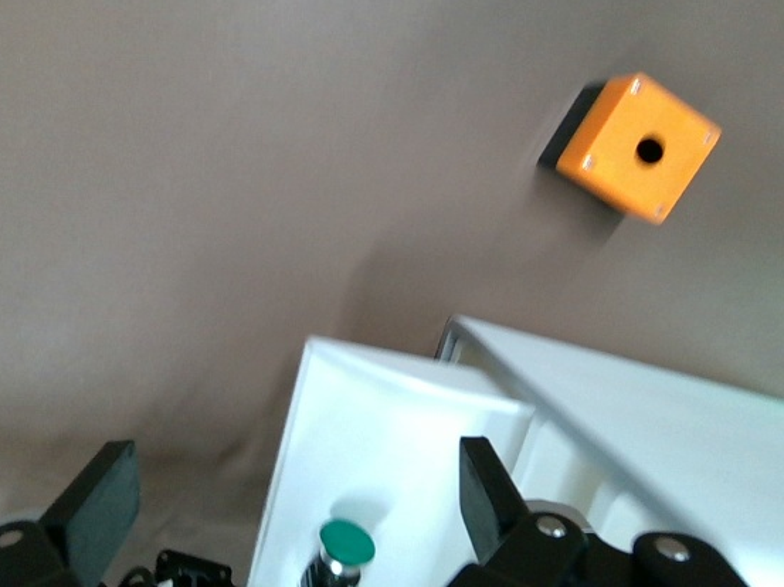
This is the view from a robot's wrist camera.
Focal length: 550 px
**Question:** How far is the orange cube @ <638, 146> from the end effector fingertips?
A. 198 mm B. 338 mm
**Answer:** B

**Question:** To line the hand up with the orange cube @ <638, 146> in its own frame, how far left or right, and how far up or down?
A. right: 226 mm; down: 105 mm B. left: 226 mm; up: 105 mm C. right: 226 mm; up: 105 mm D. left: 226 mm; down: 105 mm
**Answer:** C

